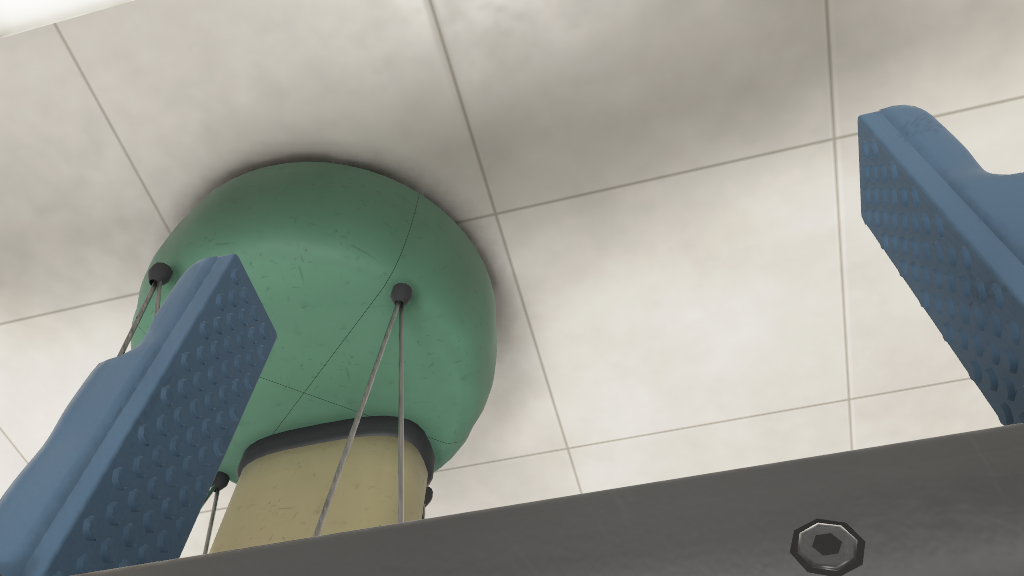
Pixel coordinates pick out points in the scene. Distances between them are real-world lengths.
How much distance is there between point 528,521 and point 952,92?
1.278 metres

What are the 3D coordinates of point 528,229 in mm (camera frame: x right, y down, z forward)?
(25, -90, 1287)

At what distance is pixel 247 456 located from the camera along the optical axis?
1221 mm

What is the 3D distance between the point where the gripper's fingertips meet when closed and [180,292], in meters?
0.064

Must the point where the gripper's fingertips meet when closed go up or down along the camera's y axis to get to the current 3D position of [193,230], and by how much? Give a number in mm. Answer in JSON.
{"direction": "up", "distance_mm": 67}

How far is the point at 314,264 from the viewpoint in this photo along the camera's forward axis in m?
1.073

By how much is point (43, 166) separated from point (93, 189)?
0.075 metres

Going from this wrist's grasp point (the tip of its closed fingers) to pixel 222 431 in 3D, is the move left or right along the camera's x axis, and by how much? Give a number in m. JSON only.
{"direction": "left", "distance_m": 0.053}

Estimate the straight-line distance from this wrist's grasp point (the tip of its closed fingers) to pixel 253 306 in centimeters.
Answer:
5.6

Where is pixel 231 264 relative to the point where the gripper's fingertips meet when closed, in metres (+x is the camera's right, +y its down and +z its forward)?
(-0.056, 0.005, 0.001)

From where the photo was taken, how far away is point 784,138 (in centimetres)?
119.6

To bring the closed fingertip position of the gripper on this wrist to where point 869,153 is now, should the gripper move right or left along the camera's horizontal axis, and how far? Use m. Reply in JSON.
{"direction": "right", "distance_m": 0.051}

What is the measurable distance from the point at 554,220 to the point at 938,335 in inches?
26.33

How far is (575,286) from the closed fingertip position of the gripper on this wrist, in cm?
119.3

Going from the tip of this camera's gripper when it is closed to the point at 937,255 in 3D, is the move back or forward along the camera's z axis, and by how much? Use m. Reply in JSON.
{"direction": "back", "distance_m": 0.040}

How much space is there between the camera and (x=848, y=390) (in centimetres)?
144.7

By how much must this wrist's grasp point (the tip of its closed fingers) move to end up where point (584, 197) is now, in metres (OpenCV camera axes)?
(0.103, -0.126, 1.102)

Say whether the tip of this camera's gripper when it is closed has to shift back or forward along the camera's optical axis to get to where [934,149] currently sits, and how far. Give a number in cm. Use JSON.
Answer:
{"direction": "back", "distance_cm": 3.1}

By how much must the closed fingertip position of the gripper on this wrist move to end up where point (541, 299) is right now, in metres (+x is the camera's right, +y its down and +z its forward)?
(0.042, 0.028, 1.205)

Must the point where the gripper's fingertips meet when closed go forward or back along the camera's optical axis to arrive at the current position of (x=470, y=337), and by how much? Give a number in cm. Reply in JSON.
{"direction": "forward", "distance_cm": 101.2}
